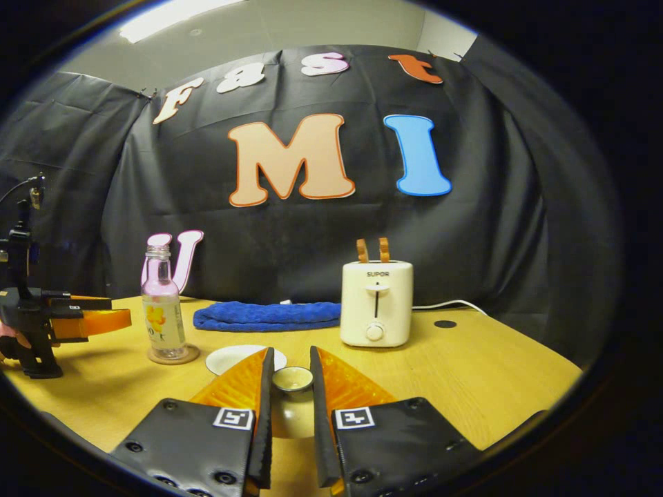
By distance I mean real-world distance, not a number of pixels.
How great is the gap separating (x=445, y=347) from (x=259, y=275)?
1.874ft

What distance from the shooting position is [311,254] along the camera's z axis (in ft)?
2.133

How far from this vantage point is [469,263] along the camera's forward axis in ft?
1.762

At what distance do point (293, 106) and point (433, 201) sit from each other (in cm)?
56.6

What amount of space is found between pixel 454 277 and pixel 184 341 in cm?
65.2

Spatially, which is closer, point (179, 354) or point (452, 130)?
point (179, 354)

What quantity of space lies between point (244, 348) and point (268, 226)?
47.2 cm

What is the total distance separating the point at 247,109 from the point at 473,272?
37.24 inches

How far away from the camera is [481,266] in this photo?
1.726 ft

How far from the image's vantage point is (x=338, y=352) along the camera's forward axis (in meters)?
0.349

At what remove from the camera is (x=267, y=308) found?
51.9 cm

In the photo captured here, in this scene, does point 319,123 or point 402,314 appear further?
point 319,123

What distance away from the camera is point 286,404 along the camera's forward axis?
86mm

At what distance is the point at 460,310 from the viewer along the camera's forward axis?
0.549m

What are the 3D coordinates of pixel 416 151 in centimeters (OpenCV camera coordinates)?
(26.5, -32.3, 57.1)

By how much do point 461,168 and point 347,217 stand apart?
0.398 metres

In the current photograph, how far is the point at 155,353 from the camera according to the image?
228 mm

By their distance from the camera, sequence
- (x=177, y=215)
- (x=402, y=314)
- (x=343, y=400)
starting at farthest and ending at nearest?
(x=177, y=215), (x=402, y=314), (x=343, y=400)

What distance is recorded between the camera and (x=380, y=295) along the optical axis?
13.92 inches

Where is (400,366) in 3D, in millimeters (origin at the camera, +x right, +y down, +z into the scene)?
(112, 199, 281)

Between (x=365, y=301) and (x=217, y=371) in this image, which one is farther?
(x=365, y=301)

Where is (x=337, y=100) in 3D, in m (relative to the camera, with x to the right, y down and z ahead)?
(0.046, -0.564, 0.593)

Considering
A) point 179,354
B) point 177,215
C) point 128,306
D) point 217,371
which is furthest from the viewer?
point 177,215
